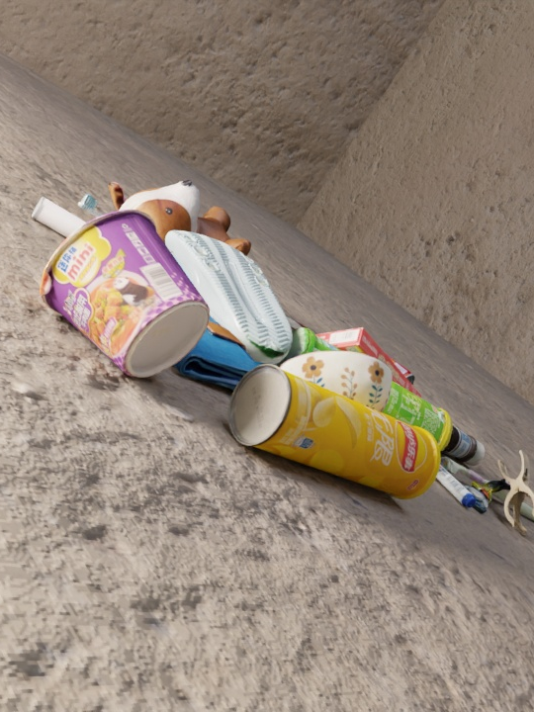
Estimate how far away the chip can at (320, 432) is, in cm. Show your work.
Edge pixels: (231, 395), (438, 466)
Actual size across the view ~ 19.3 cm
Apparent size = sqrt((438 - 231)**2 + (466 - 395)**2) = 219 px
Focal length ~ 910 px
Depth = focal length * actual size / apparent size = 910 * 19.3 / 219 = 80.2 cm
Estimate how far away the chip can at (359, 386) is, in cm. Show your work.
Edge pixels: (293, 344), (452, 425)
Actual size across the view ~ 20.2 cm
Apparent size = sqrt((452 - 293)**2 + (425 - 344)**2) = 178 px
Depth = focal length * actual size / apparent size = 910 * 20.2 / 178 = 103.3 cm
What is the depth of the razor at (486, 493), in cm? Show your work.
Edge pixels: (467, 487), (510, 488)
Actual size across the view ~ 5.2 cm
Apparent size = sqrt((510 - 467)**2 + (488 - 487)**2) = 43 px
Depth = focal length * actual size / apparent size = 910 * 5.2 / 43 = 110.0 cm
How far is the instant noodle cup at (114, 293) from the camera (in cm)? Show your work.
Edge pixels: (69, 234), (187, 353)
Actual size across the view ~ 13.5 cm
Apparent size = sqrt((187 - 69)**2 + (353 - 234)**2) = 168 px
Depth = focal length * actual size / apparent size = 910 * 13.5 / 168 = 73.1 cm
